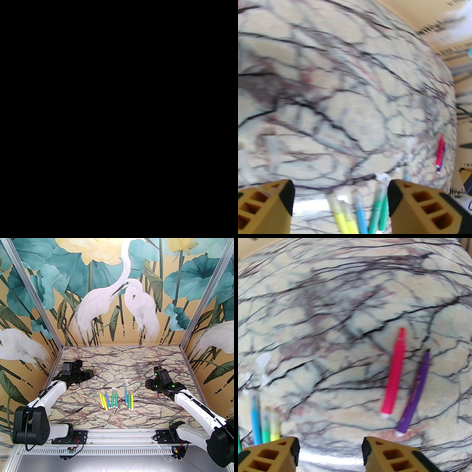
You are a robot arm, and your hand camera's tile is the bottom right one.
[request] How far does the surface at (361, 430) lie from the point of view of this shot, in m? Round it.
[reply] It's about 0.19 metres away.
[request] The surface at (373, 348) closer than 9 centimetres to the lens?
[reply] no
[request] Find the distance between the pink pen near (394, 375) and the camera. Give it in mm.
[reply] The depth is 189 millimetres.
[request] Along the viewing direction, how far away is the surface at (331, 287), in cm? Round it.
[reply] Maybe 25 centimetres.
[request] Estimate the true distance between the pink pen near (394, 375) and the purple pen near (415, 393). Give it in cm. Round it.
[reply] approx 4 centimetres
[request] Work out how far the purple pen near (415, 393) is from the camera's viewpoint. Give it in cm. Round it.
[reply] Roughly 18 centimetres.
